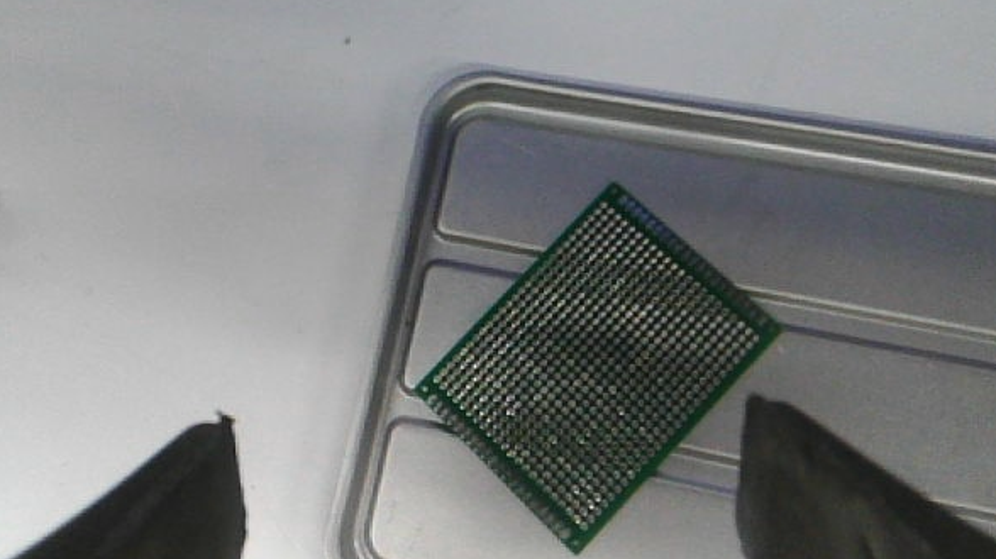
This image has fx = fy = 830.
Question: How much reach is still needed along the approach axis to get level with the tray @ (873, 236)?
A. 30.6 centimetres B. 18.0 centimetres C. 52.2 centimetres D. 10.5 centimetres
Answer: D

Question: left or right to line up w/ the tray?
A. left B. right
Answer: B

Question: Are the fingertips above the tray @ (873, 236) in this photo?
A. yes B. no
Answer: B

